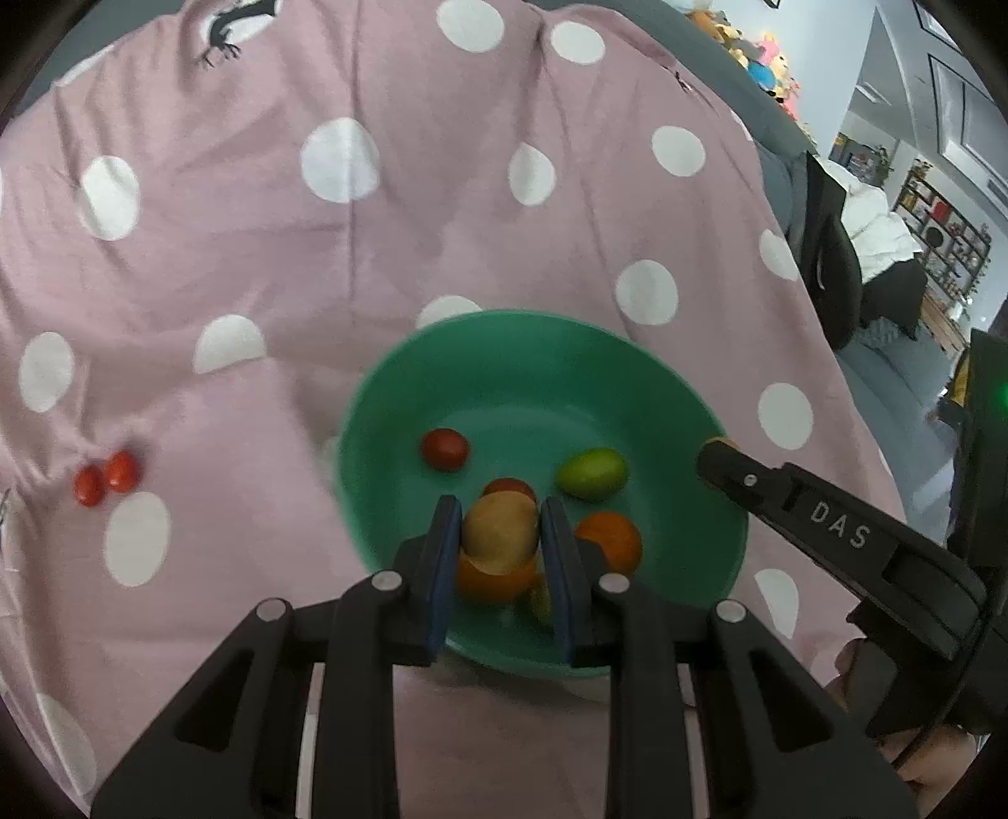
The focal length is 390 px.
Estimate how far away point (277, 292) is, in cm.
26.8
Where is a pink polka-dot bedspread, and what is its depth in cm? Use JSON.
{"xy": [252, 252], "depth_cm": 23.5}
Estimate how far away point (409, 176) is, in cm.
27.3
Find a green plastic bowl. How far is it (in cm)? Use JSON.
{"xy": [404, 404], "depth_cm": 21.3}
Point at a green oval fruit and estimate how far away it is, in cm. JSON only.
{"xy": [593, 474], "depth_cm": 22.7}
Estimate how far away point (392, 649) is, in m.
0.066
